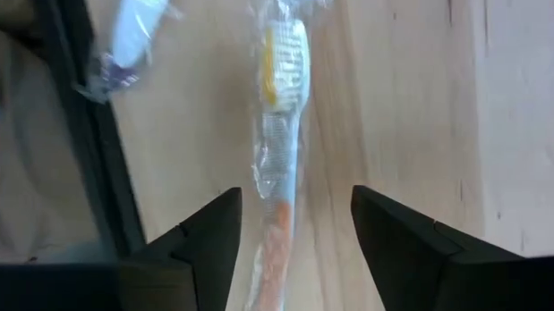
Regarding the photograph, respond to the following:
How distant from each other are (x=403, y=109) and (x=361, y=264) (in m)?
0.070

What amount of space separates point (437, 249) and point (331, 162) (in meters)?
0.064

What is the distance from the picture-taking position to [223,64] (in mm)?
114

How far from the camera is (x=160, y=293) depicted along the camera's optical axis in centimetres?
4.3

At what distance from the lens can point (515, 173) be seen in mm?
119

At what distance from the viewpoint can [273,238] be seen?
125 millimetres

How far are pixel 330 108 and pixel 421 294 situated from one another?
0.073 m

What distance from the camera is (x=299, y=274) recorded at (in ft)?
0.438

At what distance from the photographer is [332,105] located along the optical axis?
118mm

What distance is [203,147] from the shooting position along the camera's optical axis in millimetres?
121

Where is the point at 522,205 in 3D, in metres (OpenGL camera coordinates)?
(0.104, -0.021, -0.122)

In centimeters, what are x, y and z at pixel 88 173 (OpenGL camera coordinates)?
(-7.4, -0.7, -11.2)

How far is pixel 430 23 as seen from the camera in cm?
10.9

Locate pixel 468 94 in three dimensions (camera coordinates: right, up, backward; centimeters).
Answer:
(7.6, 2.4, -11.4)

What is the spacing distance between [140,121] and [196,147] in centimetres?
2.5

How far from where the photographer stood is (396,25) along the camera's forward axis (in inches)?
4.33

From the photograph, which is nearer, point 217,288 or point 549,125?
point 217,288

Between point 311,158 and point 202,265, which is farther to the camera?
point 311,158

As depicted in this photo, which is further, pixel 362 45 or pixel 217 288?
pixel 362 45

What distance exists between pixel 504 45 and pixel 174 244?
0.437 ft

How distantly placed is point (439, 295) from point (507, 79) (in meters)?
0.095
